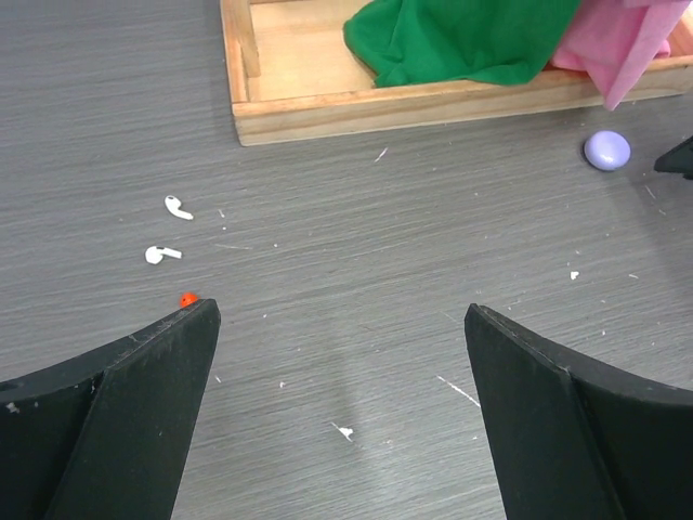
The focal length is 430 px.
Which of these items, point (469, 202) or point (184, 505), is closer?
point (184, 505)

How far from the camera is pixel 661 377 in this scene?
399 mm

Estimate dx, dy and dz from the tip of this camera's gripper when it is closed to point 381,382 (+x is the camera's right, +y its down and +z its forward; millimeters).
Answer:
(33, 92, 232)

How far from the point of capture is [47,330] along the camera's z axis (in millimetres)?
379

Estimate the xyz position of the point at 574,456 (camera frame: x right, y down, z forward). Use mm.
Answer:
(43, 37, 79)

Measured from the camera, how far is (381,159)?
473 mm

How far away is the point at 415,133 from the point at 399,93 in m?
0.059

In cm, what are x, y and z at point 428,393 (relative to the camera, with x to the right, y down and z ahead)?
(7.3, 11.9, 38.0)

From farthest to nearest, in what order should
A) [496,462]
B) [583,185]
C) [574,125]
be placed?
[574,125], [583,185], [496,462]

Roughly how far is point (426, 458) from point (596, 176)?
1.200 feet

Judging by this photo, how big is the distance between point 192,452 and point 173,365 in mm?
285

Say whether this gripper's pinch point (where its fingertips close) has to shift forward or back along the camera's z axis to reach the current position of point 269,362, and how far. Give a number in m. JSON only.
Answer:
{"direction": "forward", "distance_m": 0.232}

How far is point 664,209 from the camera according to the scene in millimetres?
471

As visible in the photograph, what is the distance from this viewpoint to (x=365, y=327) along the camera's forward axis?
400 millimetres

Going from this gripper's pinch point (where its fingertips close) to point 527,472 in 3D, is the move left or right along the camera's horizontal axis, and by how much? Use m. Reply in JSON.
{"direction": "right", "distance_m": 0.045}

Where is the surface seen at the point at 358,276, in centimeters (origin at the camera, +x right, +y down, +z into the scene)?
(1.2, 1.5, 41.8)

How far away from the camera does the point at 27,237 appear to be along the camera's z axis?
1.350 feet

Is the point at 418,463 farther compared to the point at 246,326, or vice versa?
the point at 246,326

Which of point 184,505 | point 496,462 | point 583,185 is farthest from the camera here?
point 583,185

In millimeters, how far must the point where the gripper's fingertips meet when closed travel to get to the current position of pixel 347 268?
272

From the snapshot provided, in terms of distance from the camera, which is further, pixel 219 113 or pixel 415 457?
pixel 219 113

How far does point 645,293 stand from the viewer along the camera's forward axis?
1.415 feet

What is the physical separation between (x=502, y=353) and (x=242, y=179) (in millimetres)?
388

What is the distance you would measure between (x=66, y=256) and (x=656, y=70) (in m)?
0.671

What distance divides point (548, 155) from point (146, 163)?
17.75 inches

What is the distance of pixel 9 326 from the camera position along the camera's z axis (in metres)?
0.378

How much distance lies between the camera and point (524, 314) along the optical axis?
414mm
